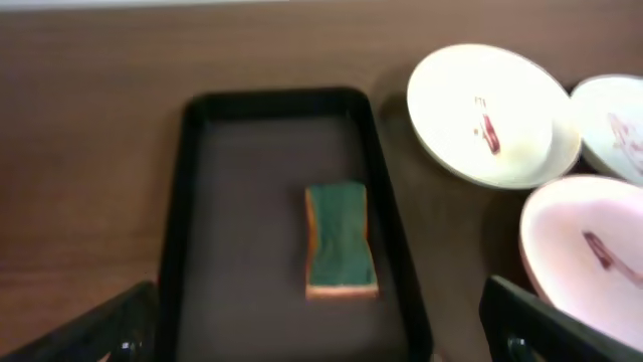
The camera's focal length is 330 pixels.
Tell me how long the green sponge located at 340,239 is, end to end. About 10 cm, I think.
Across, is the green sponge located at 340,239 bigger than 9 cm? no
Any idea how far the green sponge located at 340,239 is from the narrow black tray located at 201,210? Somewhere around 13 cm.
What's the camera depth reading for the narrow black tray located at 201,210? That's 30 cm.
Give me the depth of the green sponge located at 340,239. Roughly 26 cm.
